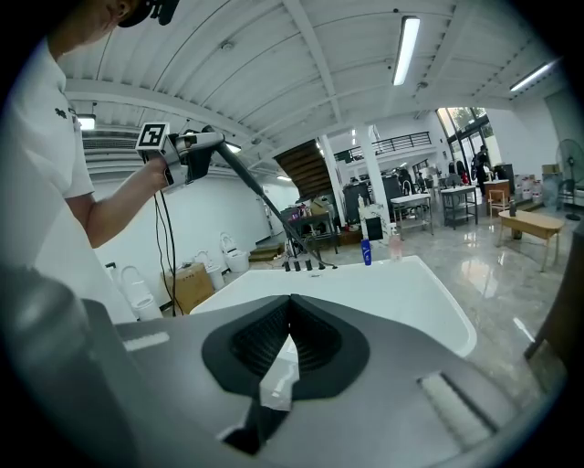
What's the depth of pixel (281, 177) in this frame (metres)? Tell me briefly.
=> Around 5.45 m.
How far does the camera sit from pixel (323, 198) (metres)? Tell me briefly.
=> 4.07 m.
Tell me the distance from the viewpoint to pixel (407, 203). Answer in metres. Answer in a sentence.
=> It's roughly 2.27 m from the lens.
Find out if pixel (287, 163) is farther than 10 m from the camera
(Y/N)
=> N
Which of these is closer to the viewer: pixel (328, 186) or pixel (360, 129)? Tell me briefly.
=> Should be pixel (360, 129).
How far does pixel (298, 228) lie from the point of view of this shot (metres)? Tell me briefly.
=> 3.52 m from the camera.
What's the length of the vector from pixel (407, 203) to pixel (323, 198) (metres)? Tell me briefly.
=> Best guess: 2.29 m.
